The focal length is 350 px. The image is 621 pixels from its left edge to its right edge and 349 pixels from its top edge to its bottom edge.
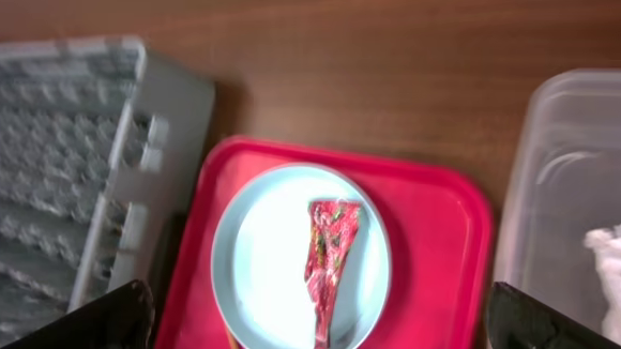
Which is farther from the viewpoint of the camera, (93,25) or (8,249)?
(93,25)

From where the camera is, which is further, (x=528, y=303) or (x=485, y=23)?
(x=485, y=23)

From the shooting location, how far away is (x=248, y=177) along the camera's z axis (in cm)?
38.4

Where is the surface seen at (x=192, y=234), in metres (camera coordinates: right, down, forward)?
(-0.132, 0.068, 0.392)

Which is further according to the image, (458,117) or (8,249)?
(8,249)

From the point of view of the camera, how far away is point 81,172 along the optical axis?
477mm

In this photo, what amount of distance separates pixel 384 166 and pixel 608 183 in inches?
6.58

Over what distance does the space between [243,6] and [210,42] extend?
62 millimetres

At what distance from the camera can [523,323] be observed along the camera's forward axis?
7.7cm

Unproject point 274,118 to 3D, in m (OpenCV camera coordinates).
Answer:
(-0.040, -0.063, 0.388)

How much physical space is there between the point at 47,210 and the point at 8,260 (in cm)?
9.3

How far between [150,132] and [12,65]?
0.308m

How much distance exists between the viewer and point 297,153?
35.2 cm

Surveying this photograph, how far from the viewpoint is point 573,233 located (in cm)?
25.3

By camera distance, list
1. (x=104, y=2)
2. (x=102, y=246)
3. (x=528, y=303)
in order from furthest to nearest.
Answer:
(x=104, y=2) > (x=102, y=246) > (x=528, y=303)

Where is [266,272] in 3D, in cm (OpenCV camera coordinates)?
(-4.4, 9.8, 35.0)

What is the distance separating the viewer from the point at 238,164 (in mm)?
392

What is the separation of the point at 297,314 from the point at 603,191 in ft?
0.887

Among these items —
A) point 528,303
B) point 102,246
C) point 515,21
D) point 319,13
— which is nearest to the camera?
point 528,303

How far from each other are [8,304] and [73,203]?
0.558 feet

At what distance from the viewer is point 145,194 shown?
0.366 meters

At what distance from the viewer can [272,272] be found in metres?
0.347

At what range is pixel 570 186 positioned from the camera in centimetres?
25.9
